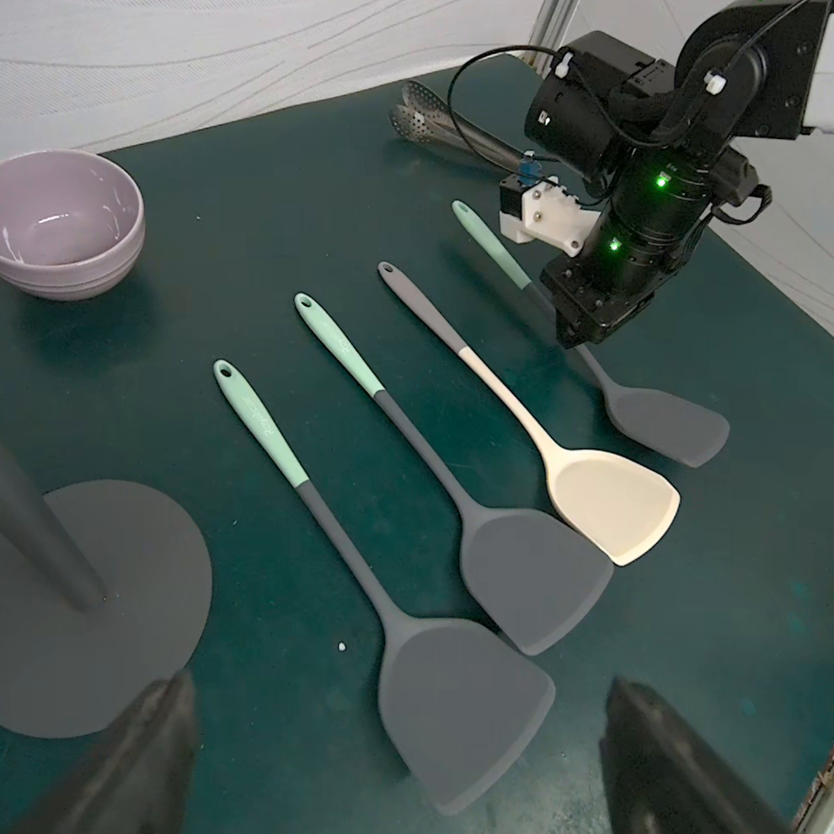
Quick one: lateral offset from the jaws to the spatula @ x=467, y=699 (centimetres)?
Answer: 4.1 cm right
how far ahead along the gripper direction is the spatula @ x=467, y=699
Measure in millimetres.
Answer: about 162 mm
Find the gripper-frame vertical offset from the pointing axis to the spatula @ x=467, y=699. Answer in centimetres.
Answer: 21.3 cm down
